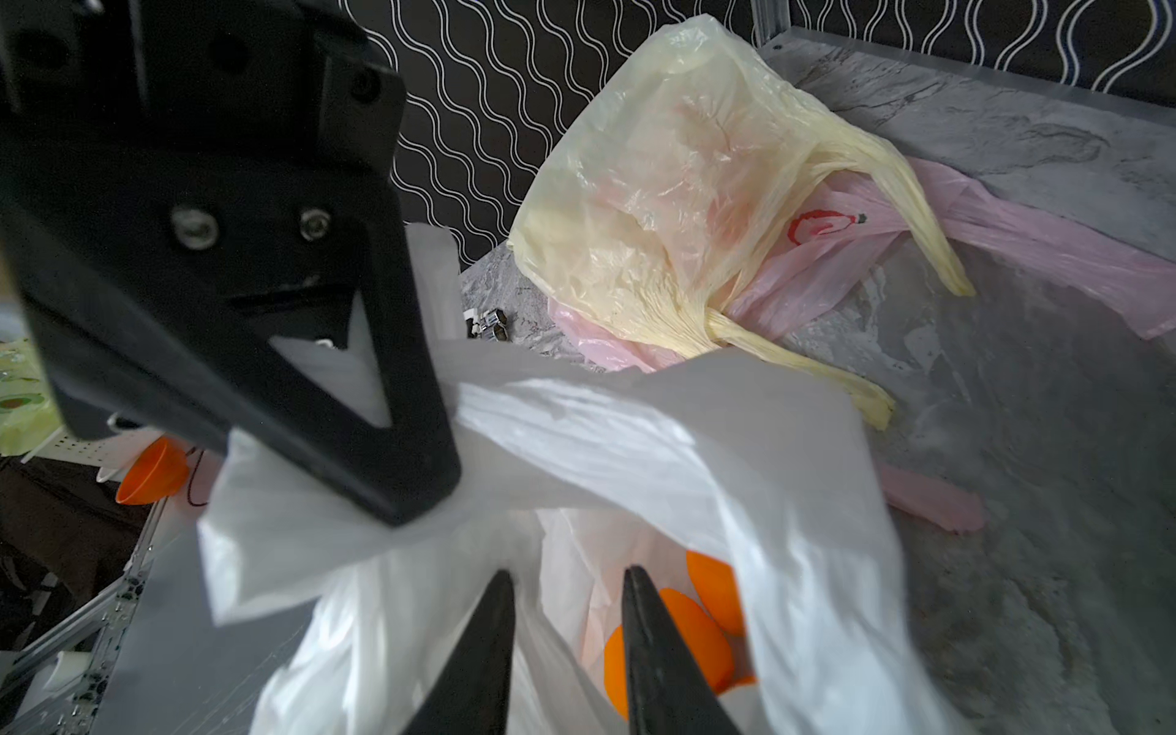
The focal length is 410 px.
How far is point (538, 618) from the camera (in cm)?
7.8
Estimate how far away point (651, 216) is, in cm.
42.9
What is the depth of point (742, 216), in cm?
37.6
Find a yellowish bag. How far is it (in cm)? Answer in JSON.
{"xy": [675, 179], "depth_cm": 41.6}
